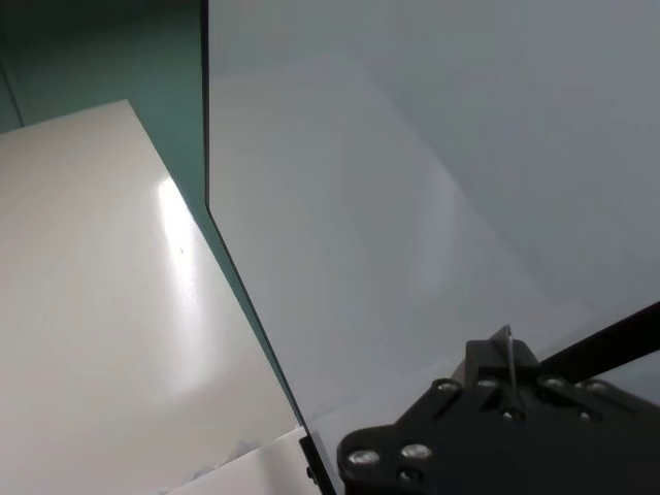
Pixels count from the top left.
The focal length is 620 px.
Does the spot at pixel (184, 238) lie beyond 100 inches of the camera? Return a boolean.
false
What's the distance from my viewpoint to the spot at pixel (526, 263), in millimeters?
roughly 291 millimeters
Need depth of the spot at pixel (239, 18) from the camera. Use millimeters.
roughly 537 millimeters
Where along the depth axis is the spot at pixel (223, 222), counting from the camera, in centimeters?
roughly 92.7 centimeters
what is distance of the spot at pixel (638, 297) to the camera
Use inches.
roughly 9.3 inches
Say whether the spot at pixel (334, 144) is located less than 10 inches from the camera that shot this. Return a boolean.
false
